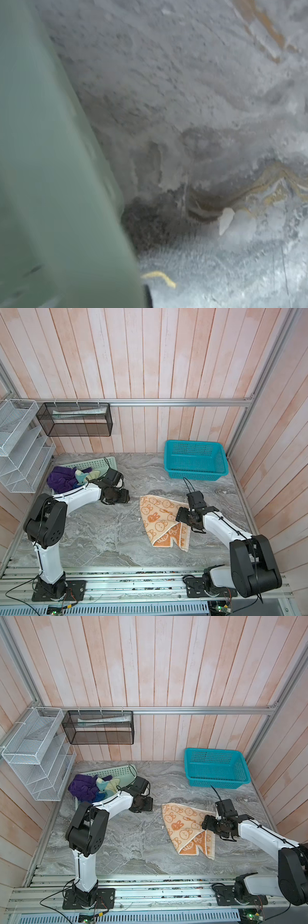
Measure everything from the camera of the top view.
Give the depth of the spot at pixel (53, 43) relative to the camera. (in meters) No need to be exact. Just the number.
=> 0.12
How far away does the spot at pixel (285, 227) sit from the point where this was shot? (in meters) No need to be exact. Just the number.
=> 0.12
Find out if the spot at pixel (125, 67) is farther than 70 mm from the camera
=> yep
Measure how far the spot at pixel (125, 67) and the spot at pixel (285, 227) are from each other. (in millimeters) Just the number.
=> 105
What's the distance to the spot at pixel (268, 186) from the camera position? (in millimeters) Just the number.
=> 121
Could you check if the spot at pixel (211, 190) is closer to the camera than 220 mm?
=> yep
